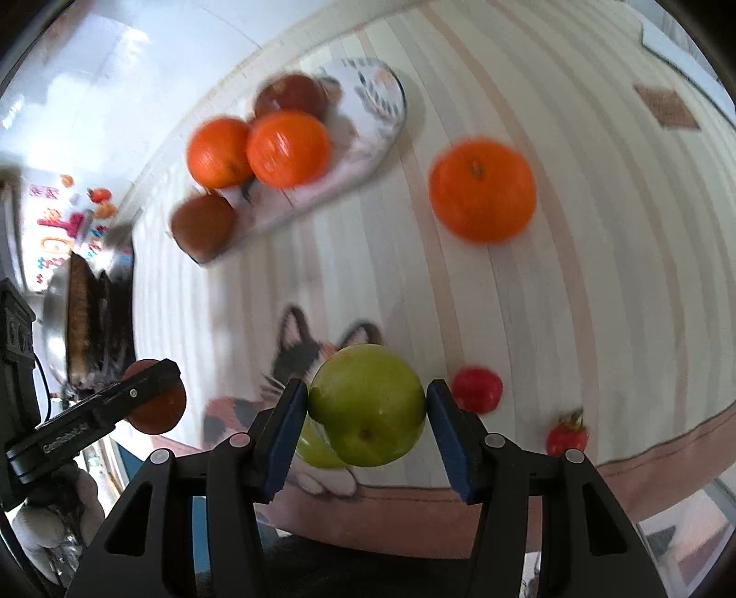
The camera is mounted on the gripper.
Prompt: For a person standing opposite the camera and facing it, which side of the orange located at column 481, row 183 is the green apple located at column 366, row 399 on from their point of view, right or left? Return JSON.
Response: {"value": "right"}

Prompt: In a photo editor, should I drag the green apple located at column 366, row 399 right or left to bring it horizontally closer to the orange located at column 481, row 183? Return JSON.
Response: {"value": "right"}

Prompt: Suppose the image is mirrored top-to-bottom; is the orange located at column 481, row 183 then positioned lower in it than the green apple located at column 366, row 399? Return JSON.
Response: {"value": "yes"}

